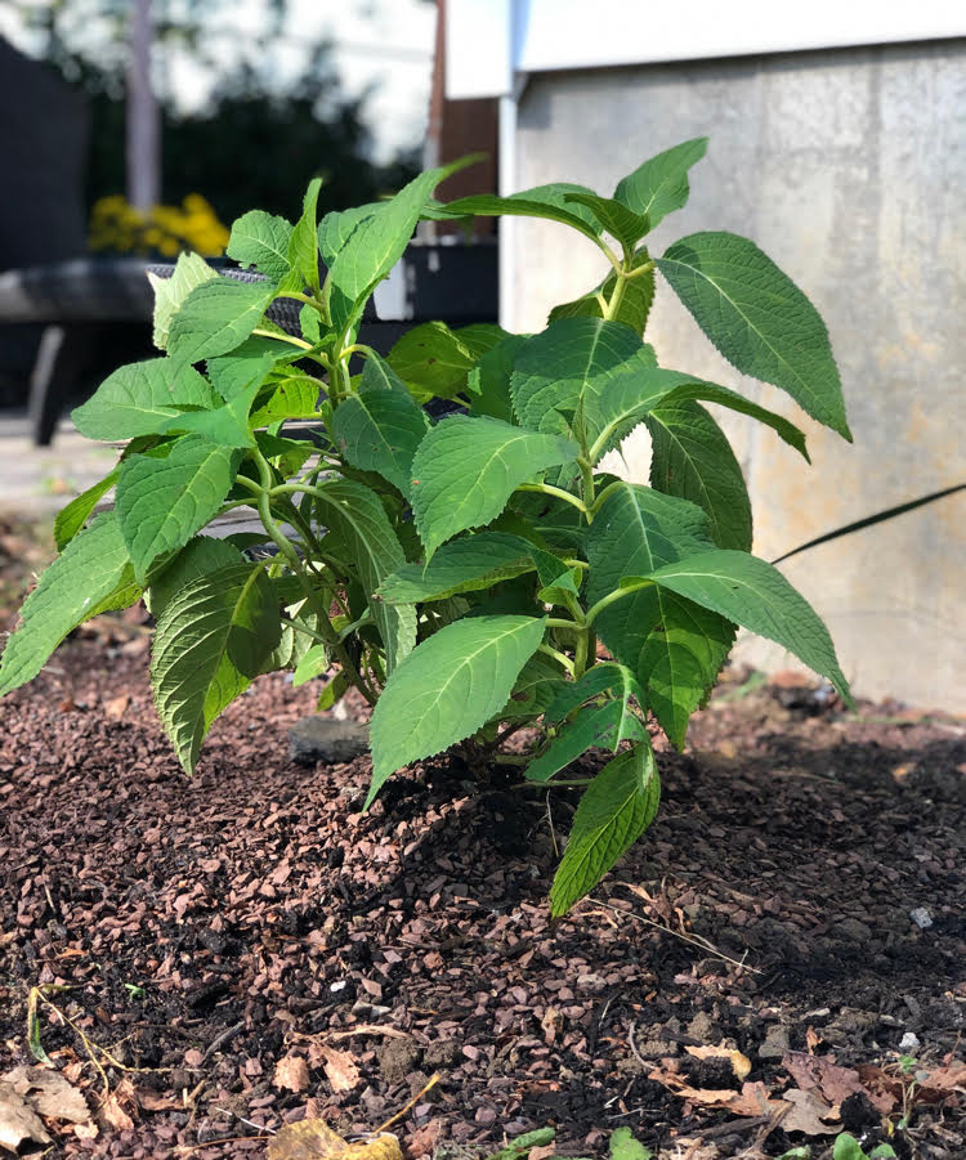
What's the straight distance from the twig on ground at <681, 936> over to the wilted leaf at <832, 1080>, in meters?
=> 0.14
What's the depth to the green leaf at <640, 552>, in meters?
=> 0.99
For this image, determine the depth of the plant stem at <303, 577>. I need it in meters.
=> 1.08
is the wilted leaf at <832, 1080> more distant from the lens than the small rock at <326, 740>
=> No
How far away does the twig on ground at <681, 936> sit from the point where this was shot, in meters?
=> 1.09
Any idea how far the plant stem at <303, 577> is from the small rock at <326, 740>, in meters?
=> 0.22
Distance from the spot at pixel <907, 81> to the green leaf at <640, 552>, in meters?
=> 0.66
